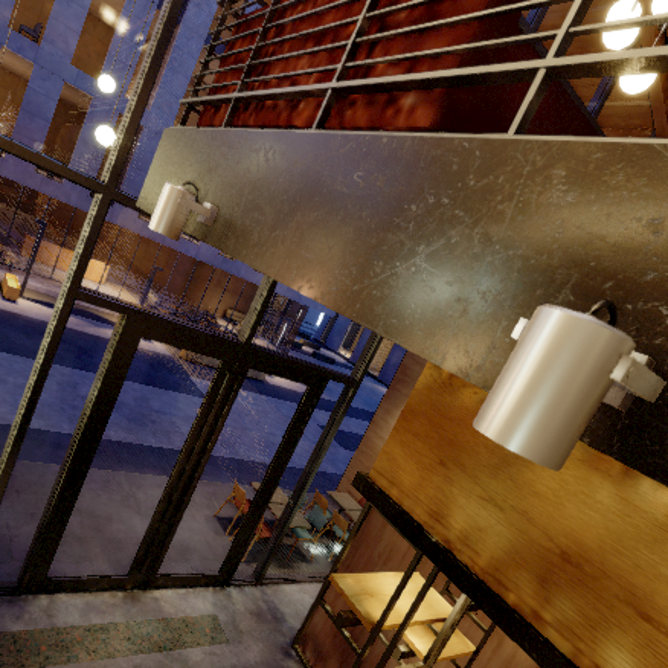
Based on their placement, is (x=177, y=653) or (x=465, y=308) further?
(x=177, y=653)

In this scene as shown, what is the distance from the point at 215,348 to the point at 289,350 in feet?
95.2

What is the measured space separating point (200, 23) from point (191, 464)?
65.2ft

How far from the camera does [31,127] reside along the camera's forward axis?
17.7 meters

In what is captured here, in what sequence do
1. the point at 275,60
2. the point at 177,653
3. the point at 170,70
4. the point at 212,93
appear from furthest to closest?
the point at 170,70
the point at 177,653
the point at 212,93
the point at 275,60

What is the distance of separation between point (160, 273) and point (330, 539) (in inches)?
905

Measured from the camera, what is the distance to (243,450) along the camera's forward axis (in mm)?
13352

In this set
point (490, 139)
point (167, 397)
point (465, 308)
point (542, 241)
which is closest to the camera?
point (542, 241)

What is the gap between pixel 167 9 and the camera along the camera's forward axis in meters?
4.32

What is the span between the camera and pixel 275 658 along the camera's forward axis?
20.0 feet

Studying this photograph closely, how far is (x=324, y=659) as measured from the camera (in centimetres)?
606

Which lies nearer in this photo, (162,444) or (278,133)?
(278,133)

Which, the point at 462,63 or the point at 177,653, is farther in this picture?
the point at 177,653

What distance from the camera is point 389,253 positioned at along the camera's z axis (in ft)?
5.06

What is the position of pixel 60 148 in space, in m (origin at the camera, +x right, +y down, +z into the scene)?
(-13.60, -9.07, 24.18)

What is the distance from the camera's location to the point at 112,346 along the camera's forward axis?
4924 mm

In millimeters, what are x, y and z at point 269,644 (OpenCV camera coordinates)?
(-891, 4251, 6270)

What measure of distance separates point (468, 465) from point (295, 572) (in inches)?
264

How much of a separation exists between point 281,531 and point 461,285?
6865mm

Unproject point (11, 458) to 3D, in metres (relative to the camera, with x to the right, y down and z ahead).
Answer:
(-3.29, 1.27, 4.66)

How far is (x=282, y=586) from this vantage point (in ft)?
25.1

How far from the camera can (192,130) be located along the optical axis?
10.4ft

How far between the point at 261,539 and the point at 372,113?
8282mm
